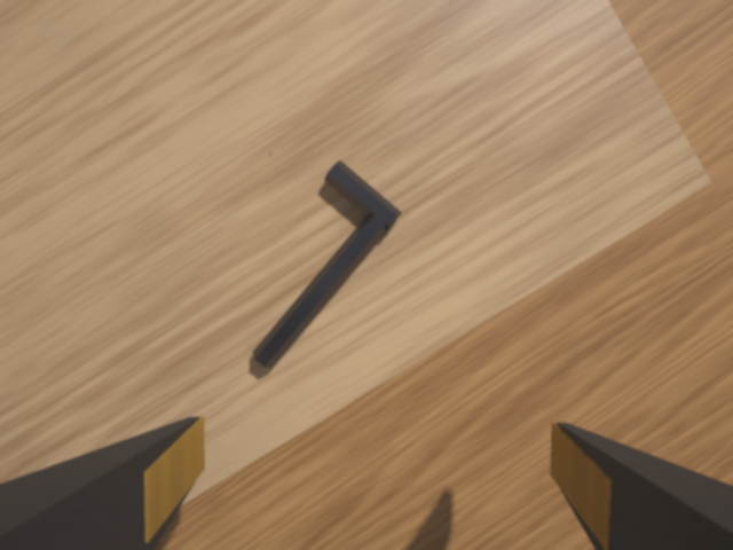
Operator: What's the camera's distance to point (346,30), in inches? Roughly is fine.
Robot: 7
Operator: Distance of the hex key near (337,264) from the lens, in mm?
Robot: 169
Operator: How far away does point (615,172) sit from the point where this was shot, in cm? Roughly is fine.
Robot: 17
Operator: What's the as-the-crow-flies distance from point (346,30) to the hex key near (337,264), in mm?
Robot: 77
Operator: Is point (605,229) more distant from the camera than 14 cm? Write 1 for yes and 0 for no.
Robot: 1
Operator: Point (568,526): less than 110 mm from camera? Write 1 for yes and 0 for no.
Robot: 0
